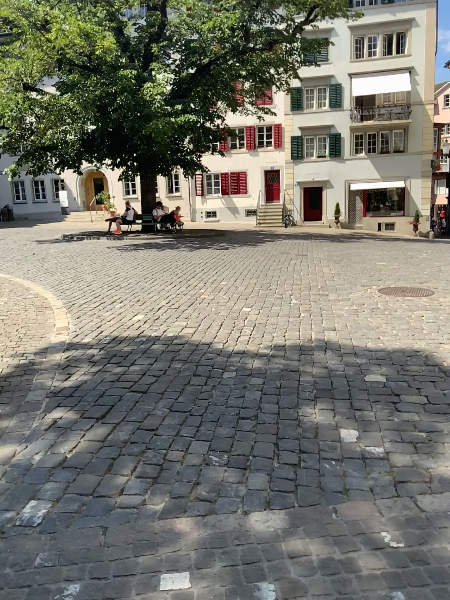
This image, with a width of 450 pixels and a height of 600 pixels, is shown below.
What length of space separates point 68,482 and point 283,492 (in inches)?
45.5

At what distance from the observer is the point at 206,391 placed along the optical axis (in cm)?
387

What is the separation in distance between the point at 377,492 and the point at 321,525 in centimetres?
43

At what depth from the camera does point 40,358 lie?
4.78 m

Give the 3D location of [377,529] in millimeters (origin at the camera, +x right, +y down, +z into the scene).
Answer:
(677, 1035, 2232)

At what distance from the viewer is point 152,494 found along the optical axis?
2557 millimetres

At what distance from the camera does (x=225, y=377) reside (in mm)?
4156

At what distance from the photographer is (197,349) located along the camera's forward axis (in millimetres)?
4895

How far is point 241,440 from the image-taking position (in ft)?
10.2

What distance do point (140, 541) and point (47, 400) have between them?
1913 millimetres

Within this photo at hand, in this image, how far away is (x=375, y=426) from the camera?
128 inches

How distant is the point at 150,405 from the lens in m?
3.63

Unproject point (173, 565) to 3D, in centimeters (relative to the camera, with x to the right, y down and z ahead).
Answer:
(-21, 108, 203)

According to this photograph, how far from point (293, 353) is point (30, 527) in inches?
113

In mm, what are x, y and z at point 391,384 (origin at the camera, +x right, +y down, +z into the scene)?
(1298, 676, 3918)

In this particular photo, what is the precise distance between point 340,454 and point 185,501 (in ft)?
3.19

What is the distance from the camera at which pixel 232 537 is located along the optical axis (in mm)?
2209
